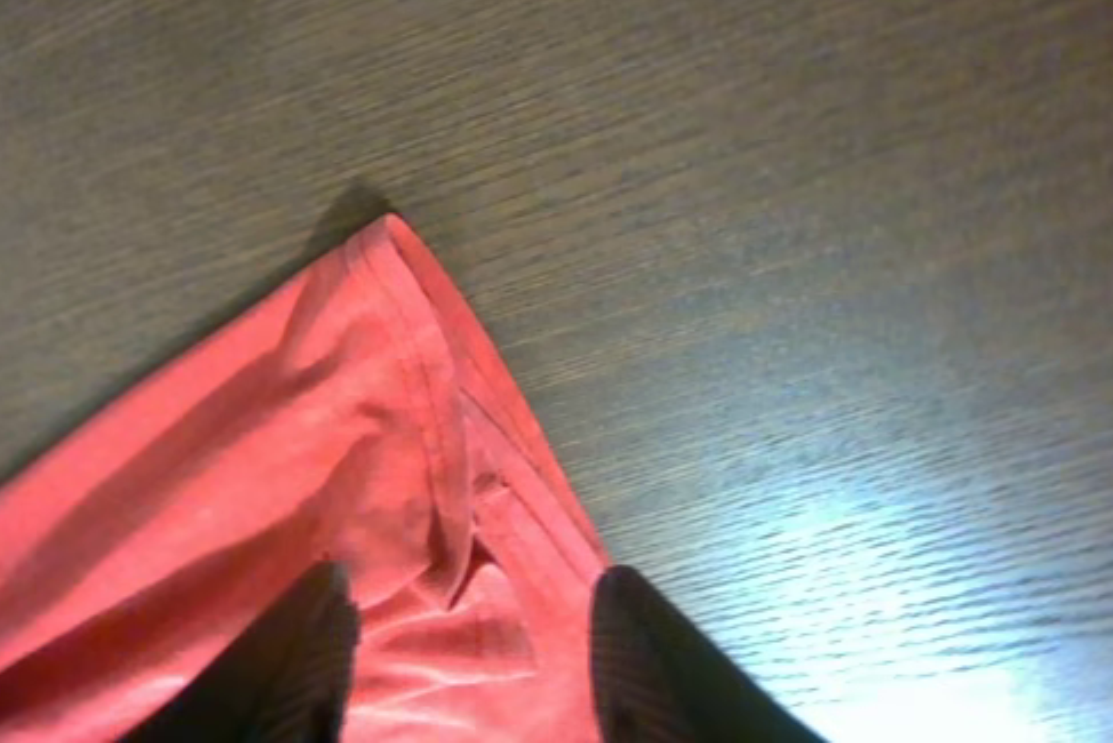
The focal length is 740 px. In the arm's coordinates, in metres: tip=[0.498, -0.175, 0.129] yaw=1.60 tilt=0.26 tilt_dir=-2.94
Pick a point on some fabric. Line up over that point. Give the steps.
Fabric: at (330, 437)
Spot straight below the gripper: (490, 369)
Gap right in the image ~ -0.050 m
Gap up in the image ~ -0.023 m
Image right, in the arm's axes = (cos(yaw), sin(yaw)) = (cos(1.60), sin(1.60)) = (-0.029, 1.000)
Image up, in the arm's axes = (-sin(yaw), cos(yaw)) = (-1.000, -0.029)
Move = gap right * image right + gap up * image up = -0.050 * (-0.029, 1.000) + (-0.023) * (-1.000, -0.029) = (0.024, -0.049) m
Target = tip + move = (0.498, -0.175) + (0.024, -0.049) = (0.522, -0.224) m
Distance to move = sqrt(0.024**2 + (-0.049)**2) = 0.055 m
Lined up already (within 0.02 m)? 0.055 >= 0.02, so no
